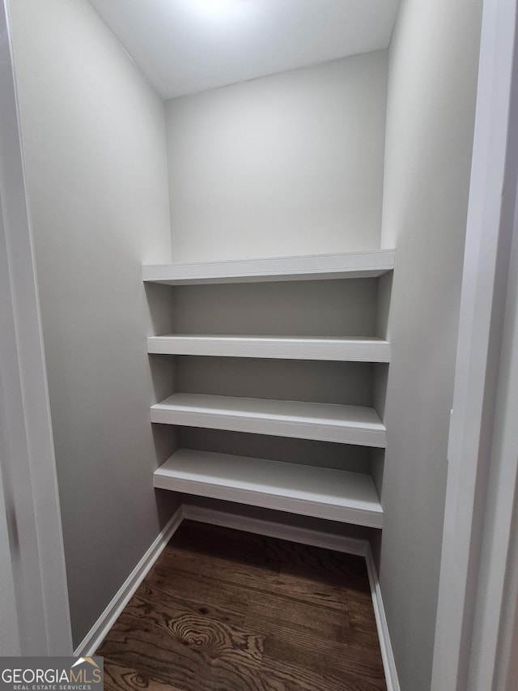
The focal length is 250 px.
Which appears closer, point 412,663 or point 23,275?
point 23,275

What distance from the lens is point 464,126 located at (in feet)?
1.63

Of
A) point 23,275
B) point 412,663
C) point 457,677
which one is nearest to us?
point 457,677

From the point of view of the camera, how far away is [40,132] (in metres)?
0.81

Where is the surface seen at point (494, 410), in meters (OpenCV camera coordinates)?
(0.27, 0.08, 0.30)

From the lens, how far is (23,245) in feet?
1.50

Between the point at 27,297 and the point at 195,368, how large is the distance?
1.13 m

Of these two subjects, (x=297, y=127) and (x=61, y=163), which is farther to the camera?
(x=297, y=127)

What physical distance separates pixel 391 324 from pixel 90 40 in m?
1.60

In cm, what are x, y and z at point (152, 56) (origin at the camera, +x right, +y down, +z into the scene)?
(-49, -133, 117)

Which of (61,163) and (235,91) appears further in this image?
(235,91)

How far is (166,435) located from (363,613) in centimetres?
125

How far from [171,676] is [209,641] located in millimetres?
150

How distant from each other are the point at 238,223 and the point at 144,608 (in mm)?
1924

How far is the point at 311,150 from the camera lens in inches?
50.4

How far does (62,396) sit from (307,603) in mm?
1362

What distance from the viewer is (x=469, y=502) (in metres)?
0.32

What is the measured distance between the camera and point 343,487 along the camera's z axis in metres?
1.27

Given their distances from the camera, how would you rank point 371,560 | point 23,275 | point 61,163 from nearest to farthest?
point 23,275
point 61,163
point 371,560

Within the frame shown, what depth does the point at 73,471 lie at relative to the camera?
0.92m

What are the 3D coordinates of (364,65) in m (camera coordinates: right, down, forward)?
(0.49, -1.30, 1.18)

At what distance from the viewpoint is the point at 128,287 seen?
1.17 m

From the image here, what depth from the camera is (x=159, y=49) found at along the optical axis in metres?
1.14
